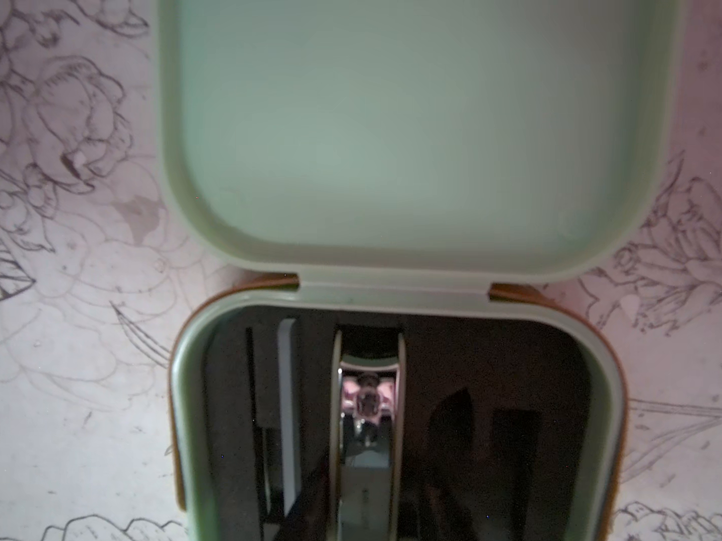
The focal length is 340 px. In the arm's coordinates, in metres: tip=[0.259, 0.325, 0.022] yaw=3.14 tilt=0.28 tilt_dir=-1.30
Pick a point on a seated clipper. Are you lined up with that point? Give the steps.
Seated clipper: at (369, 418)
Spot straight below the gripper: (375, 488)
Gap right in the picture ≈ -0.001 m
Gap up in the picture ≈ 0.025 m
Picture right, in the arm's axes = (cos(yaw), sin(yaw)) = (cos(3.14), sin(3.14)) = (-1.000, 0.002)
Picture up, in the arm's axes = (-sin(yaw), cos(yaw)) = (-0.002, -1.000)
Move = gap right * picture right + gap up * picture up = -0.001 * (-1.000, 0.002) + 0.025 * (-0.002, -1.000) = (0.001, -0.025) m
New position = tip + move = (0.259, 0.325) + (0.001, -0.025) = (0.260, 0.300) m
Length of the move = sqrt(0.001^2 + (-0.025)^2) = 0.025 m
Lined up (within 0.02 m)? 0.025 >= 0.02, so no
